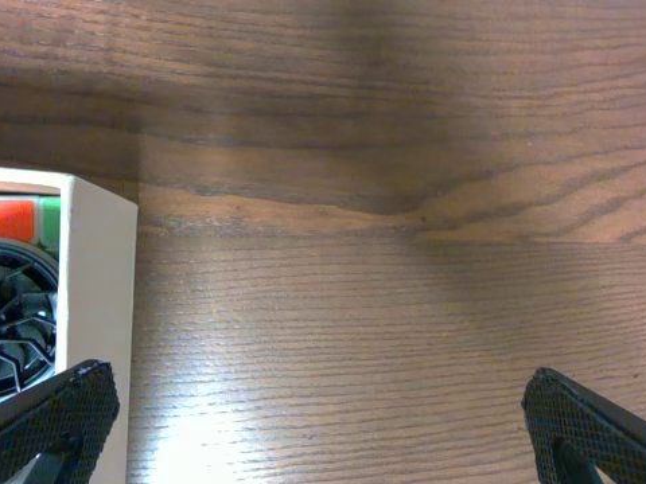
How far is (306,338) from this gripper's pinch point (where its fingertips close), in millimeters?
143

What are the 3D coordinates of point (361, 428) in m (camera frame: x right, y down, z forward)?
(0.021, 0.104, 0.243)

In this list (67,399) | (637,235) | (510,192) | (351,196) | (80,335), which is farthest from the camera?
(637,235)

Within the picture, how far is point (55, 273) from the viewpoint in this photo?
13.4 centimetres

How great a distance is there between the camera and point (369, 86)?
0.247 metres

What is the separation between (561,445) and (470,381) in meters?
0.186

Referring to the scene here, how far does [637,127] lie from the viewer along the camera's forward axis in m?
0.291

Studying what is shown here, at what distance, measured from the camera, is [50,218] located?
15.5cm

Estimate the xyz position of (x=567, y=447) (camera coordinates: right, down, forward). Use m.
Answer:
(0.045, 0.038, 0.082)

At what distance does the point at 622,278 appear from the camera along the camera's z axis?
11.25 inches

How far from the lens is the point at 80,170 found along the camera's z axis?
21.1 cm

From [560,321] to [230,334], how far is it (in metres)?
0.202

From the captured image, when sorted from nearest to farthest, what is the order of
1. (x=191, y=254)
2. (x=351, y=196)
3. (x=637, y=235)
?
1. (x=191, y=254)
2. (x=351, y=196)
3. (x=637, y=235)

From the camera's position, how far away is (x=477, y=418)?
260mm

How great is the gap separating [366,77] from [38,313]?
19.7cm

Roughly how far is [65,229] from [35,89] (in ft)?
0.438

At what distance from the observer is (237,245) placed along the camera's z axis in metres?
0.229

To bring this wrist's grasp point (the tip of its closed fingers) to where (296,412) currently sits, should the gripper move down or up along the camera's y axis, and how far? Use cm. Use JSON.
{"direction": "down", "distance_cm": 5.7}

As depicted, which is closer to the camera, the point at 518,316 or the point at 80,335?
the point at 80,335

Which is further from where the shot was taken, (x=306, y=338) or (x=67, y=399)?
(x=306, y=338)

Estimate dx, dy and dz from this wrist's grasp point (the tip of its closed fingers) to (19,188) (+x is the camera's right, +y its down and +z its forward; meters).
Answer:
(-0.095, -0.051, 0.041)

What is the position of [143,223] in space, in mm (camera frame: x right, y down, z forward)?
(-91, -9, 218)

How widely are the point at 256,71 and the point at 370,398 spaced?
190mm

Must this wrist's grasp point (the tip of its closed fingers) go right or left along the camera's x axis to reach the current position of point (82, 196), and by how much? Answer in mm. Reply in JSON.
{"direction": "left", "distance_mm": 69}

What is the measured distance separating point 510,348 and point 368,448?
104 millimetres

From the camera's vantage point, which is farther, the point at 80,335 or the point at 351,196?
the point at 351,196

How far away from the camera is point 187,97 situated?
0.223 metres
